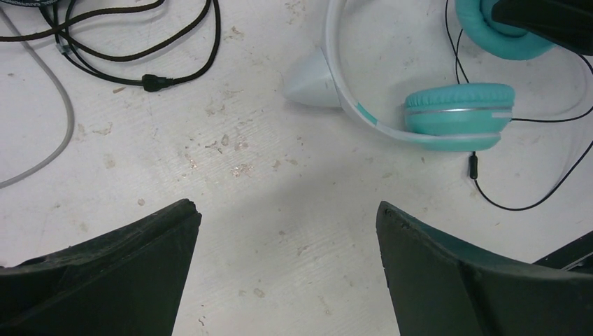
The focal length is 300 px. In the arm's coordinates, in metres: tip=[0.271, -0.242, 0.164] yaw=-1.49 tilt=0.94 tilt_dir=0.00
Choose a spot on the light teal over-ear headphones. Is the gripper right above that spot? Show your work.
Light teal over-ear headphones: at (458, 115)
Where the gripper would land: (274, 195)
Error right in the image ≈ 0.142 m
Error up in the image ≈ 0.066 m
Image right, in the arm's axes = (cos(yaw), sin(yaw)) = (cos(-1.49), sin(-1.49)) = (0.081, -0.997)
Image up, in the arm's axes = (-sin(yaw), cos(yaw)) = (0.997, 0.081)
Move = error right * image right + error up * image up = 0.142 * (0.081, -0.997) + 0.066 * (0.997, 0.081) = (0.077, -0.136) m
New position = tip + move = (0.271, -0.242) + (0.077, -0.136) = (0.348, -0.378) m
Length of the move = sqrt(0.077^2 + (-0.136)^2) = 0.156 m
Lined up (within 0.02 m)? 0.156 >= 0.02, so no
